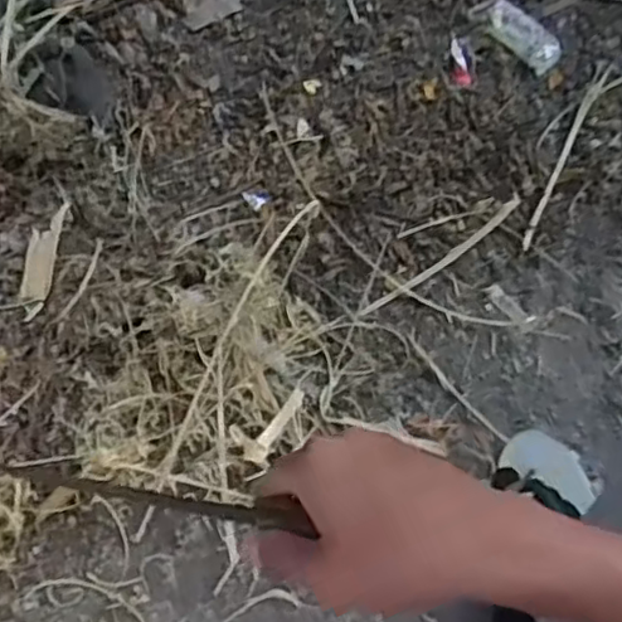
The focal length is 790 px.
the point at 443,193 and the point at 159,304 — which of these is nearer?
the point at 159,304

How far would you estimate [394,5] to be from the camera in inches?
41.78

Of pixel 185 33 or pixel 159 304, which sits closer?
pixel 159 304

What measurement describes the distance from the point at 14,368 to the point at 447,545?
0.602 m

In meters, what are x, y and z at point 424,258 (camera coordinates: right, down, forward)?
(0.138, -0.063, 0.964)

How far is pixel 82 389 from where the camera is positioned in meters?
0.826

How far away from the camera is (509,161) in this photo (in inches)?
39.05

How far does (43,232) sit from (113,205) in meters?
0.083

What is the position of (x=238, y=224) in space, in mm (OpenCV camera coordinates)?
(-84, -100, 917)

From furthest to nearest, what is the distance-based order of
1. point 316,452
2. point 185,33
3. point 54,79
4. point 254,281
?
point 185,33
point 54,79
point 254,281
point 316,452

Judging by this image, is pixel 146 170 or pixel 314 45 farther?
pixel 314 45

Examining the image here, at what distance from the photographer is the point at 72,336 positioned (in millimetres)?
833

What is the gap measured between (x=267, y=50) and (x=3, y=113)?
331mm

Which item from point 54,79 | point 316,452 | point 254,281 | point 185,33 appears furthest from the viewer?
point 185,33

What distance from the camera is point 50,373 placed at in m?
0.819

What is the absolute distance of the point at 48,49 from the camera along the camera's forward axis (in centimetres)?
91.3

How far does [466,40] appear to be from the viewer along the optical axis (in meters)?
1.064

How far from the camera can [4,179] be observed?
83.5cm

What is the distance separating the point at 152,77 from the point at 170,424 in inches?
16.76

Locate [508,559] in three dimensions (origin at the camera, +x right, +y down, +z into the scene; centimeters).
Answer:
(8.3, 10.5, 33.5)

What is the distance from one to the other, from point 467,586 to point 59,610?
1.872 feet

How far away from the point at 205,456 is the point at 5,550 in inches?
8.29

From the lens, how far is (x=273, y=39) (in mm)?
1009
